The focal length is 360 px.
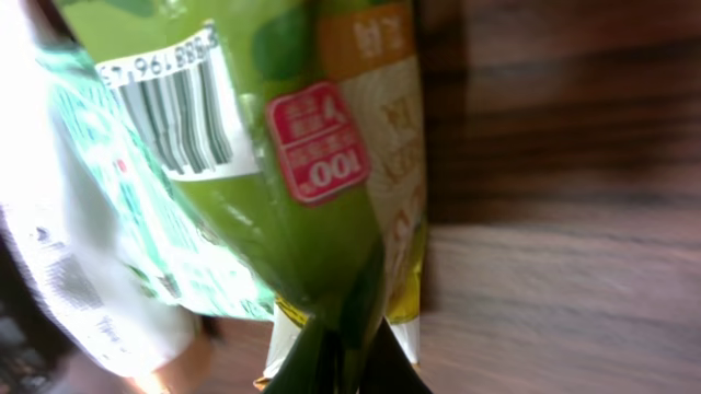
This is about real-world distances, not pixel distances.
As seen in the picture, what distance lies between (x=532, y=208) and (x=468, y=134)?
25 mm

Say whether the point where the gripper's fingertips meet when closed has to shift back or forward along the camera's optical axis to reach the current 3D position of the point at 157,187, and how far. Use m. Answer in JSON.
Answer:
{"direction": "forward", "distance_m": 0.024}

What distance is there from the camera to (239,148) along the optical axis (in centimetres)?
6.6

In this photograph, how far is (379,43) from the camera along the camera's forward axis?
0.07m

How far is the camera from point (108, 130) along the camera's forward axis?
0.12 m

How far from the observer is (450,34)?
8.2cm

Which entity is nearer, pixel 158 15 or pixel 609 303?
pixel 158 15

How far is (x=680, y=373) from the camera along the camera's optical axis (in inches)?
3.56

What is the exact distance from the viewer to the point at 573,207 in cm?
8.6

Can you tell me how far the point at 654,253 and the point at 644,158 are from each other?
24mm

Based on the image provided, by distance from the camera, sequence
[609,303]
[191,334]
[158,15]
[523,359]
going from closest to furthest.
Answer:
[158,15] < [609,303] < [523,359] < [191,334]

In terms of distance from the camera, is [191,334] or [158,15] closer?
[158,15]

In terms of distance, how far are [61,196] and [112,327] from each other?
6.8cm

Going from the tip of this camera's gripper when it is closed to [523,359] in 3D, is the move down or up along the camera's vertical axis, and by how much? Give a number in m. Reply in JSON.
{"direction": "down", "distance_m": 0.018}

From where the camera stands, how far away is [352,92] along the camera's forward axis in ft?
0.22

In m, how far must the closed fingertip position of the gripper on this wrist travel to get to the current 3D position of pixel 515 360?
0.06

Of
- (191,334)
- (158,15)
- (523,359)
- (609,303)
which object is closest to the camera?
(158,15)

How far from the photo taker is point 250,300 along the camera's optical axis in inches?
5.14

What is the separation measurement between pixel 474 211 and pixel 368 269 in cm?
4.2

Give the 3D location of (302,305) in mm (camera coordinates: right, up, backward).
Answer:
(-9, -23, -72)

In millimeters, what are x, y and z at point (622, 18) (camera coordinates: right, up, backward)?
(52, 34, -67)

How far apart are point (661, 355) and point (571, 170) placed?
2.19 inches

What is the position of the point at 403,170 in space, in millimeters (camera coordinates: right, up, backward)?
(12, 6, -78)

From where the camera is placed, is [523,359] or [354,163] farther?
[523,359]

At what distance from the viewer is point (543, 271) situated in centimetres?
9.6

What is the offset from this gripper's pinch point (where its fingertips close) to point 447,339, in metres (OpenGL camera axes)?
(0.035, -0.016, -0.030)

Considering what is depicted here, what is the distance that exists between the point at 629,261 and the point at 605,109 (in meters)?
0.04
